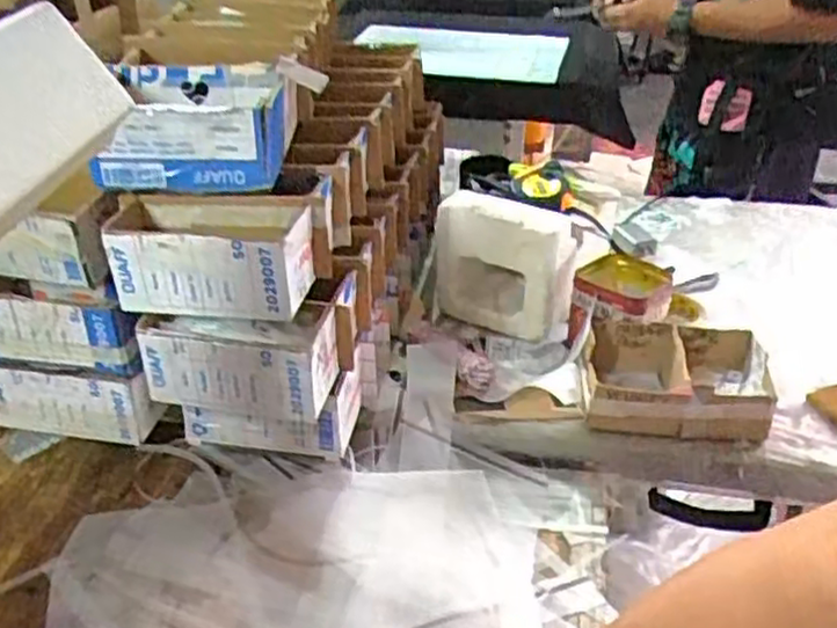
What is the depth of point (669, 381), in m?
0.794
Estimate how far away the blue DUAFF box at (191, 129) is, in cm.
72.4
